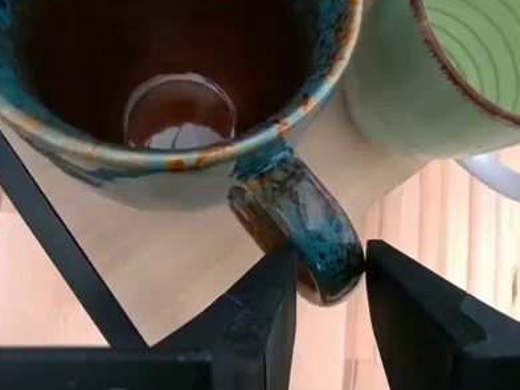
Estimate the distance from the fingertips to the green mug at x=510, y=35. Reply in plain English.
Right now, the green mug at x=510, y=35 is 13.8 centimeters from the gripper tips.
